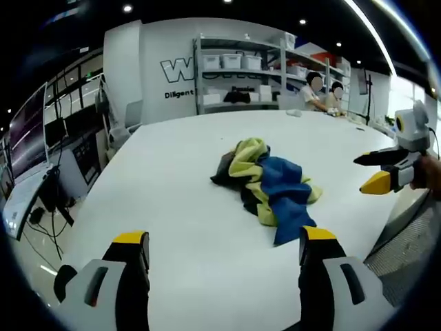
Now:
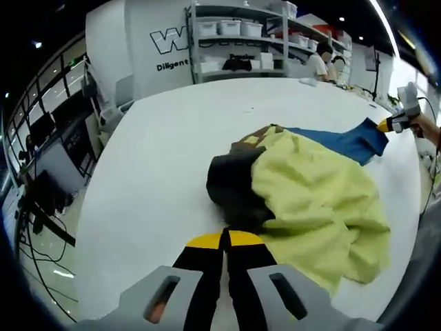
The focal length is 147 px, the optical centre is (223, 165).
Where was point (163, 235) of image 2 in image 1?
[136, 205]
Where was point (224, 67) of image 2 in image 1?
[225, 99]
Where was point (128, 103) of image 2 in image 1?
[136, 126]
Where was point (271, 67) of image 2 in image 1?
[269, 99]
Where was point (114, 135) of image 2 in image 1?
[123, 148]
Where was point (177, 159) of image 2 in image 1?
[157, 169]
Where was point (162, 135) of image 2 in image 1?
[153, 154]
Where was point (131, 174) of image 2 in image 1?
[128, 175]
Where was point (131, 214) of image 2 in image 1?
[122, 195]
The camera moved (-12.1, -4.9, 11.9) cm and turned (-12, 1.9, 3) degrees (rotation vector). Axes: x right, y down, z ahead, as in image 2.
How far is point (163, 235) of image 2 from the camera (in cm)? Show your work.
In image 1: (136, 205)
Lens distortion: too large to triangulate
Estimated depth ≈ 15.9 cm
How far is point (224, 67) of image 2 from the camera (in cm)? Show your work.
In image 1: (225, 99)
Lens distortion: too large to triangulate
Estimated depth ≈ 183.4 cm
